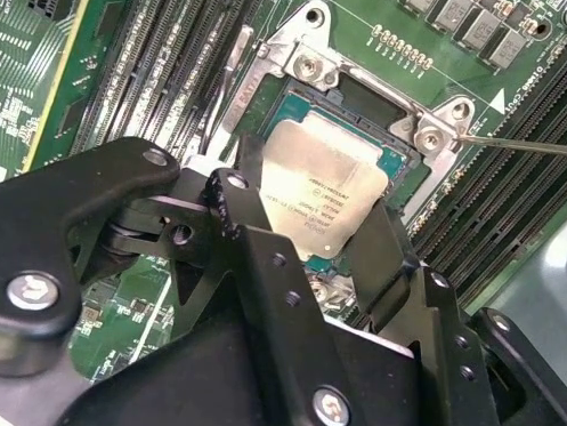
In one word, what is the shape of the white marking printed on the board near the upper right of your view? Triangle
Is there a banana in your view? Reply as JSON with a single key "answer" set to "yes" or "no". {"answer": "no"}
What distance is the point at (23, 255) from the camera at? about 6.4cm
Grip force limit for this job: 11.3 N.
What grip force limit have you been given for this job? 11.3 N
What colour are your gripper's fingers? Black
